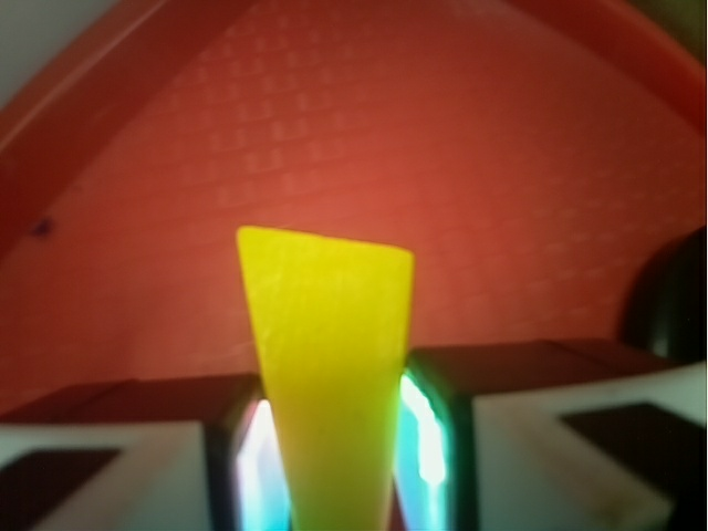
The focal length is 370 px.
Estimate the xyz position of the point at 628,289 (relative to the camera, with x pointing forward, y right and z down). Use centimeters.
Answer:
(9.2, 7.8, 0.5)

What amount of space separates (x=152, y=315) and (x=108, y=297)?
0.45 inches

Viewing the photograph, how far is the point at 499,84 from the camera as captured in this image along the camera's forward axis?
0.11 meters

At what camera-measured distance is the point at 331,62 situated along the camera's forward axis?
0.11 metres

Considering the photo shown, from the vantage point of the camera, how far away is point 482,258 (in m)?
0.09

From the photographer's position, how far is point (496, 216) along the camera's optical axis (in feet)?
0.31

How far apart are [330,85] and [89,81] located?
63mm

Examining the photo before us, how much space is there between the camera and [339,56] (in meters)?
0.11

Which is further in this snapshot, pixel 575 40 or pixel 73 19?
pixel 575 40

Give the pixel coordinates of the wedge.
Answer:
(330, 365)

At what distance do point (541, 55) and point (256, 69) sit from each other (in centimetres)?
9.4

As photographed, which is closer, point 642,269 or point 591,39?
point 642,269

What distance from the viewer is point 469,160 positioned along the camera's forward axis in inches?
3.95

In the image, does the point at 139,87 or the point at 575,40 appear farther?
the point at 575,40

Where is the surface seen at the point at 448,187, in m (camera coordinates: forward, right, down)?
(0.097, 0.030, -0.022)

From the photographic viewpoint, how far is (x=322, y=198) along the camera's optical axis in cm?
9.4

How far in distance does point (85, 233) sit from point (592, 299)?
128mm

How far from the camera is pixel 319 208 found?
0.304 ft
